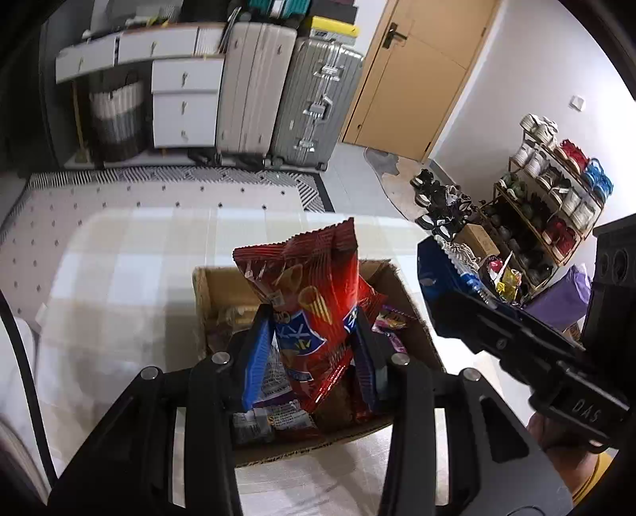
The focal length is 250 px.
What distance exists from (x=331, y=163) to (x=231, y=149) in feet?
2.49

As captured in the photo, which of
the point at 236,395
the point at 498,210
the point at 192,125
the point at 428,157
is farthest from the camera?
the point at 428,157

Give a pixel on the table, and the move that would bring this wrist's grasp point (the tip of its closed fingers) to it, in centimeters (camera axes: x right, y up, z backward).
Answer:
(119, 278), offset (-27.0, -0.4, -13.7)

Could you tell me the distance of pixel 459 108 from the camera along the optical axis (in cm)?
209.3

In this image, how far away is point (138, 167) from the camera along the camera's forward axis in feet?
4.00

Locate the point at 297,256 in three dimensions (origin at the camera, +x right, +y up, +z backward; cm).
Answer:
(-0.6, -0.2, -10.8)

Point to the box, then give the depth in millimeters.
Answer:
[413,314], 250 millimeters

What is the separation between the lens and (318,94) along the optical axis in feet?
4.10

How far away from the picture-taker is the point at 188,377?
0.223 feet

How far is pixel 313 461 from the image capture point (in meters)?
0.20

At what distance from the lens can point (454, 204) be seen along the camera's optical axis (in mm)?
1850

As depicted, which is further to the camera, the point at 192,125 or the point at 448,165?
the point at 448,165

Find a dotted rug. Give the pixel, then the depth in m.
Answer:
[159,191], 1.137 m

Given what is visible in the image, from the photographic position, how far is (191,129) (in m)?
1.27

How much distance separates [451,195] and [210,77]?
2091 mm

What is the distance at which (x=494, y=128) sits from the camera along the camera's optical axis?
68.29 inches

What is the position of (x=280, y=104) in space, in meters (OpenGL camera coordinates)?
(-0.181, 0.897, -1.291)

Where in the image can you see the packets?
(278, 417)

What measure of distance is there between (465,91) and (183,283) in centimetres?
311.3

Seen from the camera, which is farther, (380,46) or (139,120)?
(380,46)

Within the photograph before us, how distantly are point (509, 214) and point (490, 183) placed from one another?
1.956 ft
